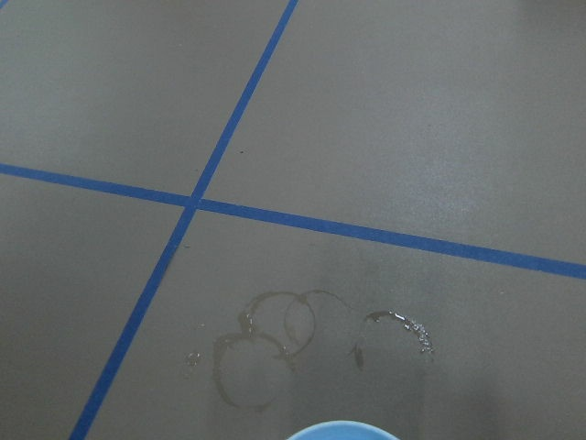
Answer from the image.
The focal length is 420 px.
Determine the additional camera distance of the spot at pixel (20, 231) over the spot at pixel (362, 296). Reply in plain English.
The spot at pixel (20, 231) is 6.7 cm farther back.

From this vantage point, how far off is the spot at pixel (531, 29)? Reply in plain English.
I'd say 39.5 cm.

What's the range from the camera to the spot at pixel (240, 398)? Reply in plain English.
About 25.7 cm from the camera.

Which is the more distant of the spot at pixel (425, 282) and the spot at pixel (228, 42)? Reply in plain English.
That would be the spot at pixel (228, 42).

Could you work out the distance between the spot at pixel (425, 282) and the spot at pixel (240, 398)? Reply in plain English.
I'd say 13.9 cm.

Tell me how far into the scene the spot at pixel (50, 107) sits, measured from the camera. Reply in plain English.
42.7 cm or so.

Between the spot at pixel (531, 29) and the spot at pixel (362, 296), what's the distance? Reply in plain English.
About 31.2 cm.

